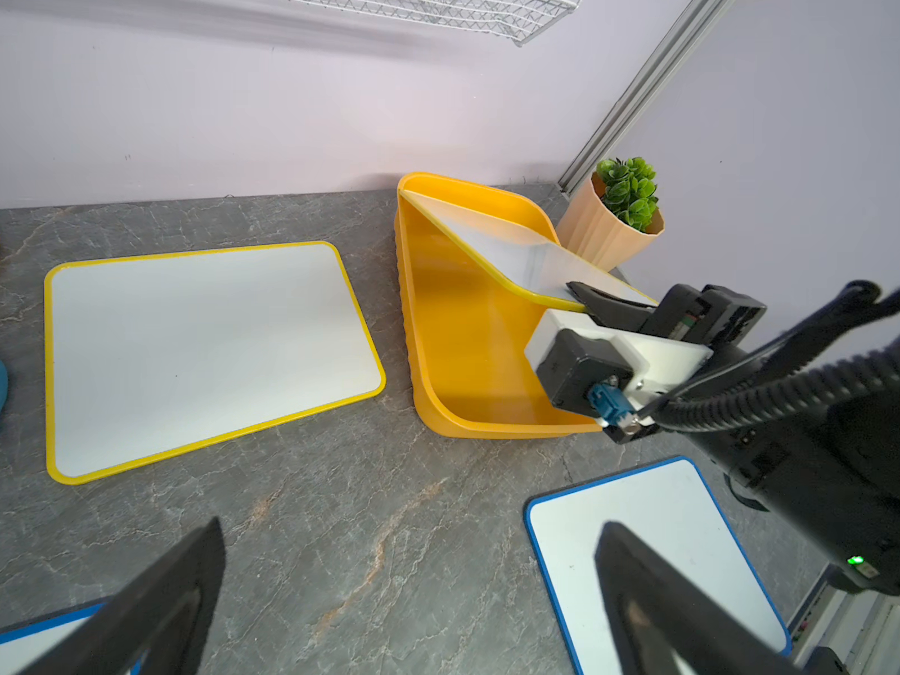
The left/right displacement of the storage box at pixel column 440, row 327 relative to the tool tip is 53 mm to the right.
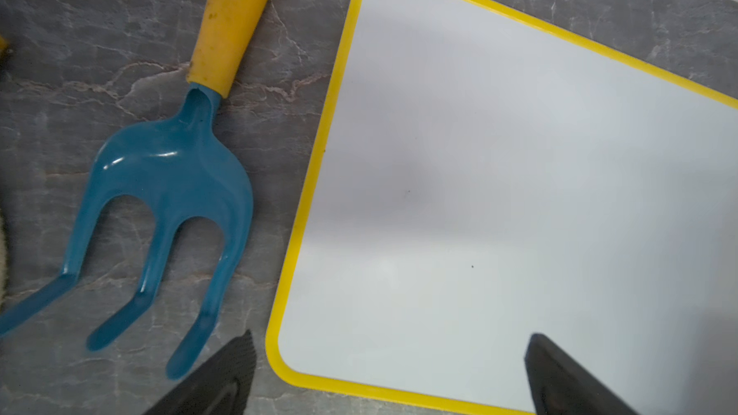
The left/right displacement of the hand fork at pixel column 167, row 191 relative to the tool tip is 99 mm to the left.
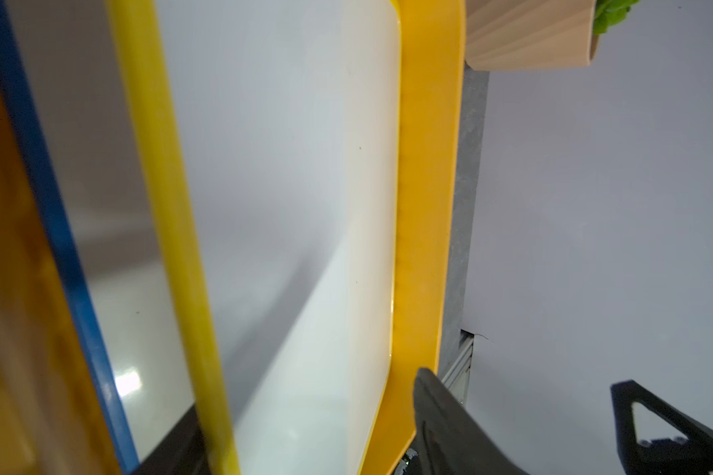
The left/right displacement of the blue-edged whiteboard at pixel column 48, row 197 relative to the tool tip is 109 mm to the left.
